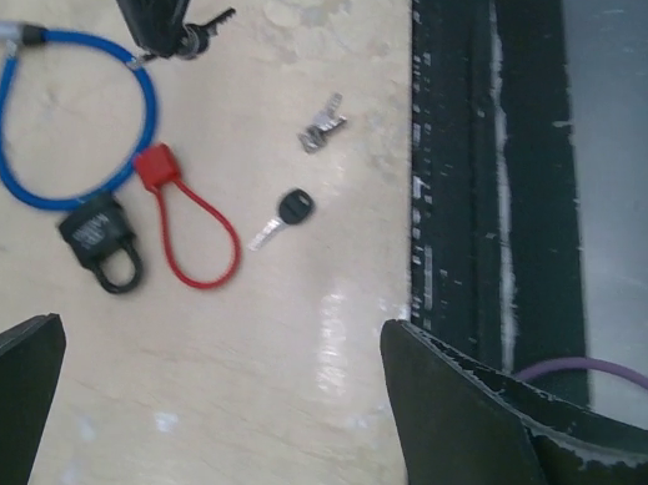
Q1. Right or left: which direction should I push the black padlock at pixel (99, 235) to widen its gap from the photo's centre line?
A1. Left

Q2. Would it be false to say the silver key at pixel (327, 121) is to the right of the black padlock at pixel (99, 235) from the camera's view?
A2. No

